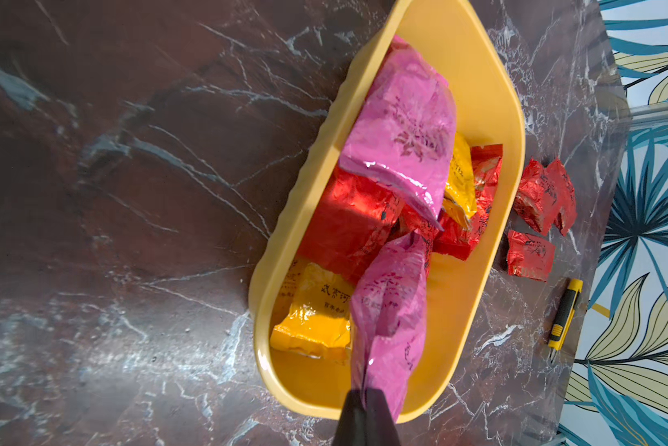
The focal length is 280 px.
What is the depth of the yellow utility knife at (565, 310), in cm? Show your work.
Real span ≈ 15.1 cm
Endpoints: (549, 360), (576, 279)
Apparent span = sqrt((576 - 549)^2 + (360 - 279)^2) = 85 px
Depth = focal length * real span / apparent span = 280 * 15.1 / 85 = 49.7 cm
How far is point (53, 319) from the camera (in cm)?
12.9
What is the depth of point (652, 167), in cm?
63.8
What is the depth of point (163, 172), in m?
0.15
